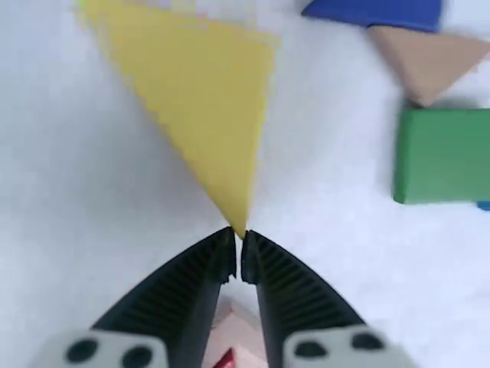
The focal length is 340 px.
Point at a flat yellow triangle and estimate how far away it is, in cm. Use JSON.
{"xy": [200, 91], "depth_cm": 12.7}
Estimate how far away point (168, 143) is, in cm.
13.7
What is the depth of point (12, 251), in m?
0.138
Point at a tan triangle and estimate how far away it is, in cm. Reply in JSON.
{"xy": [434, 57], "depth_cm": 13.8}
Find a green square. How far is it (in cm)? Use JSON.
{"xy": [442, 156], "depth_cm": 14.8}
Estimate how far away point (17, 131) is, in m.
0.127
